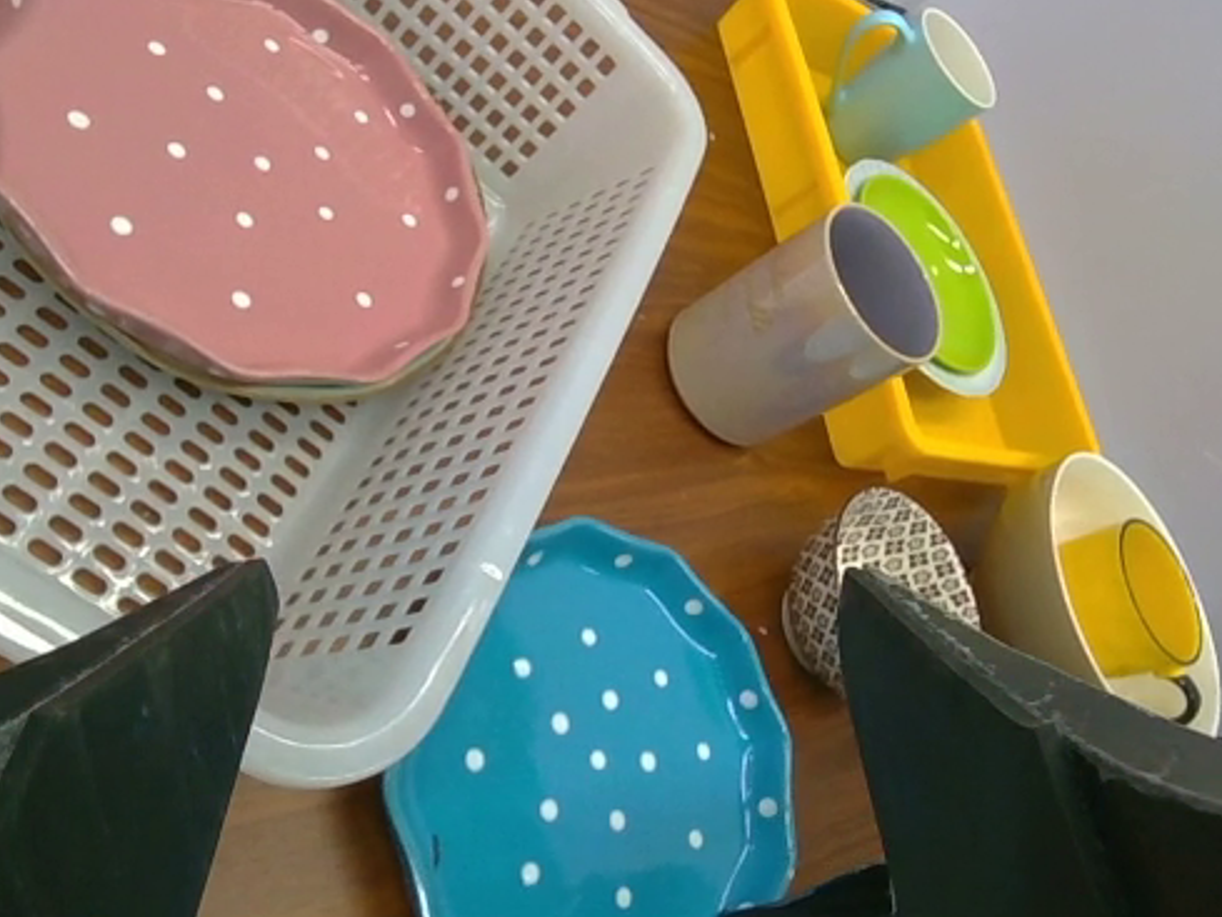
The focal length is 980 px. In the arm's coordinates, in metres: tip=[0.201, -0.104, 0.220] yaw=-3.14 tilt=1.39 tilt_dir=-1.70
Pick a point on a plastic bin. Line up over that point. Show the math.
Plastic bin: pixel (3, 465)
Going straight down, the gripper lands at: (284, 714)
Offset right in the image ~ -0.067 m
Offset up in the image ~ 0.082 m
Image right, in the arm's axes = (cos(yaw), sin(yaw)) = (cos(-3.14), sin(-3.14)) = (-1.000, -0.002)
Image up, in the arm's axes = (-sin(yaw), cos(yaw)) = (0.002, -1.000)
Move = offset right * image right + offset up * image up = -0.067 * (-1.000, -0.002) + 0.082 * (0.002, -1.000) = (0.067, -0.082) m
Target = tip + move = (0.201, -0.104) + (0.067, -0.082) = (0.268, -0.186) m
Length of the move = sqrt(0.067**2 + (-0.082)**2) = 0.106 m
Lined up already (within 0.02 m)? 0.106 >= 0.02, so no
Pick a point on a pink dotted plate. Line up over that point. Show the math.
Pink dotted plate: pixel (221, 158)
Going straight down, the gripper lands at: (284, 714)
Offset right in the image ~ -0.033 m
Offset up in the image ~ 0.207 m
Image right, in the arm's axes = (cos(yaw), sin(yaw)) = (cos(-3.14), sin(-3.14)) = (-1.000, -0.002)
Image up, in the arm's axes = (-sin(yaw), cos(yaw)) = (0.002, -1.000)
Move = offset right * image right + offset up * image up = -0.033 * (-1.000, -0.002) + 0.207 * (0.002, -1.000) = (0.033, -0.207) m
Target = tip + move = (0.201, -0.104) + (0.033, -0.207) = (0.234, -0.311) m
Length of the move = sqrt(0.033**2 + (-0.207)**2) = 0.210 m
Lined up already (within 0.02 m)? 0.210 >= 0.02, so no
